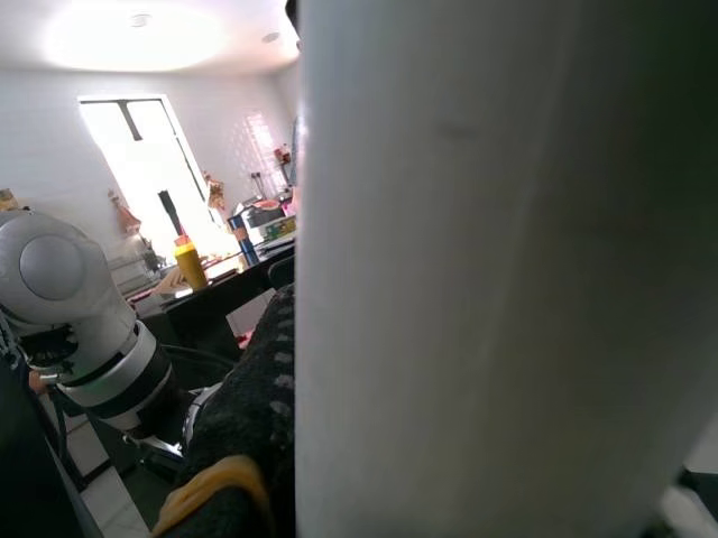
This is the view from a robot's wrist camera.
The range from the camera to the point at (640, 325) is 4.8 centimetres.
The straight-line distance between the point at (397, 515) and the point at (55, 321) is 27.1 centimetres.
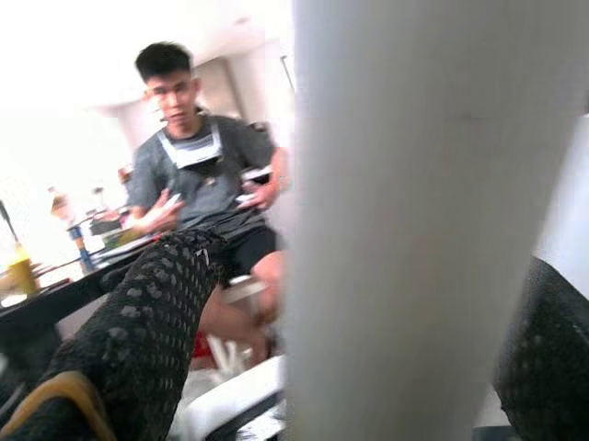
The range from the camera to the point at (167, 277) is 7.0 centimetres.
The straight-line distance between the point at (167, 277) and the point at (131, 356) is 1.6 centimetres.
